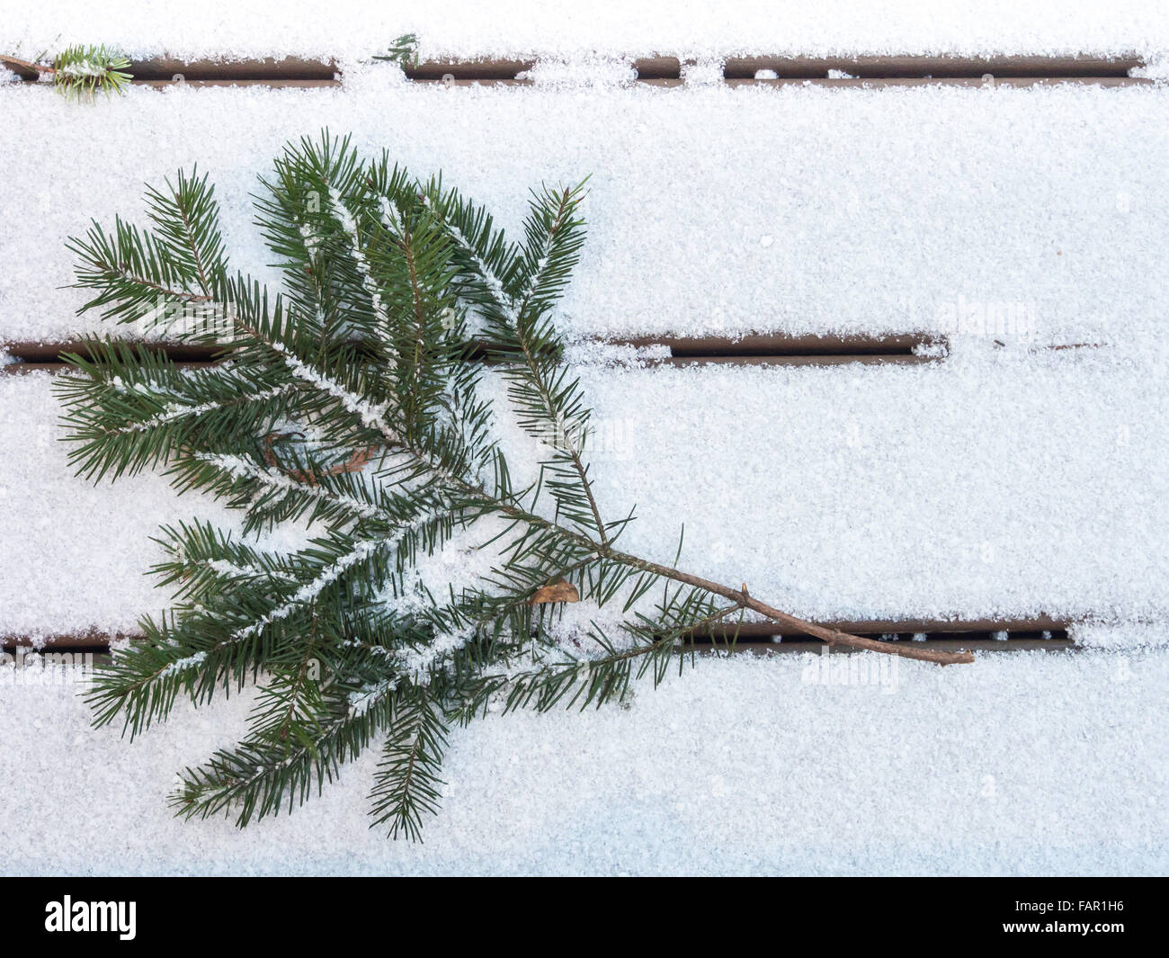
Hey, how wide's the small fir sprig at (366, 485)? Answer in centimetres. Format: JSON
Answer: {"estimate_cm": 30.0}
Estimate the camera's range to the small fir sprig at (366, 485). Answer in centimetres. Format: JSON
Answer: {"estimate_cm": 51.8}
